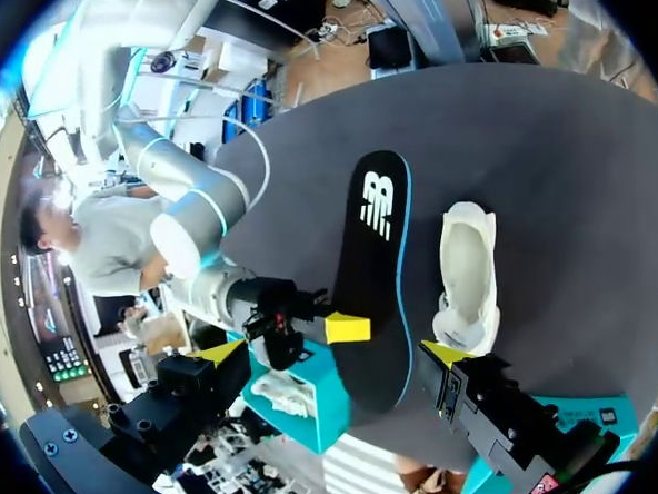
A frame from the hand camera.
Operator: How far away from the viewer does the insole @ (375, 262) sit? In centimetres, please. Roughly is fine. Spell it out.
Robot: nineteen centimetres
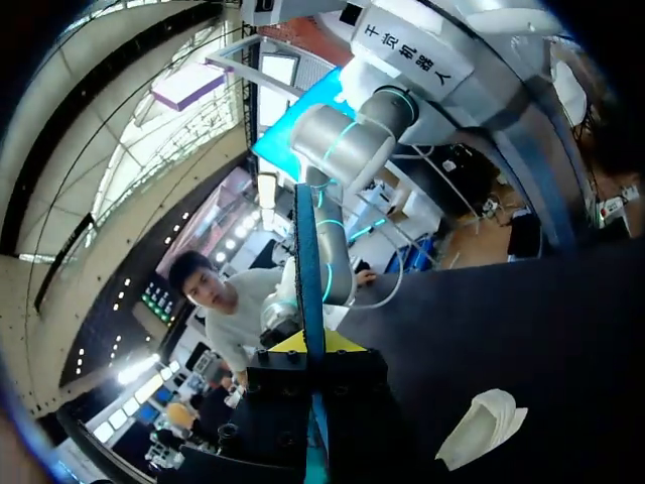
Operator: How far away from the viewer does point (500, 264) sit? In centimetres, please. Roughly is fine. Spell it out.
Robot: thirty-eight centimetres
